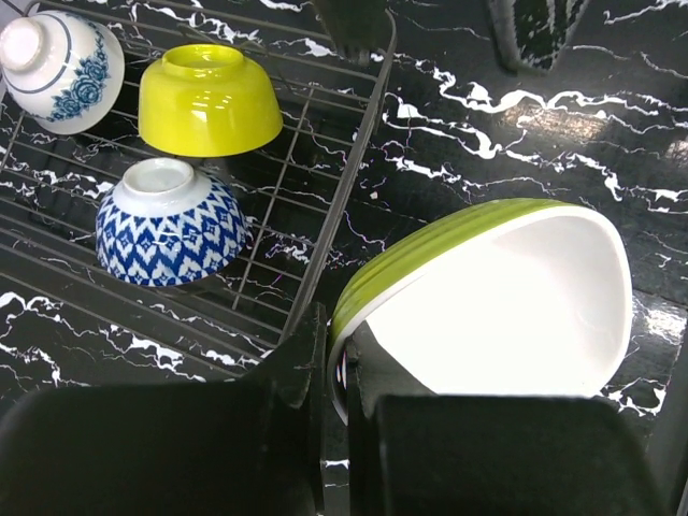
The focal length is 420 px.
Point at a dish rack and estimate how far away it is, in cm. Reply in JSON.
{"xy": [226, 319], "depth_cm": 38.2}
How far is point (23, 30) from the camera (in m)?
0.363
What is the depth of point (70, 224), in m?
0.430
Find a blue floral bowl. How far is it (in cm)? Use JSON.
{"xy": [60, 59], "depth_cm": 36.7}
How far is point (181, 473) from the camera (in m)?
0.030
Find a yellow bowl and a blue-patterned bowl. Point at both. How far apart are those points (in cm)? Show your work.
Yellow bowl: pixel (206, 97), depth: about 28.7 cm
Blue-patterned bowl: pixel (170, 223), depth: about 28.8 cm
Difference across the image: about 9.0 cm
Depth difference = 28.8 - 28.7 = 0.1 cm
Straight-line distance = sqrt(difference across the image^2 + depth difference^2) = sqrt(9.0^2 + 0.1^2) = 9.0 cm
